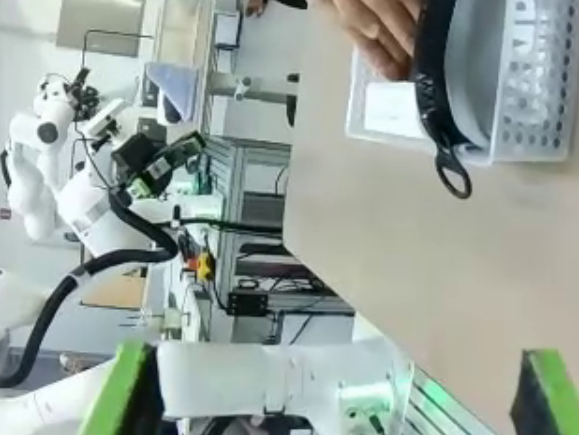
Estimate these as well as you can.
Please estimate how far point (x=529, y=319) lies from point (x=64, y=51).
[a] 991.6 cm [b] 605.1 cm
b

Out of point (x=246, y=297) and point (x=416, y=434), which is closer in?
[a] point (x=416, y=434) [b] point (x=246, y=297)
a

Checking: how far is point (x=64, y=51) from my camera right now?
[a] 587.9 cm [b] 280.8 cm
a

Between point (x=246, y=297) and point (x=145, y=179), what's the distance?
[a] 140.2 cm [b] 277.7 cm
a

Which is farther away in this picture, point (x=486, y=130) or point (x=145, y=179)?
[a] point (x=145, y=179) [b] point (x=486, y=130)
a

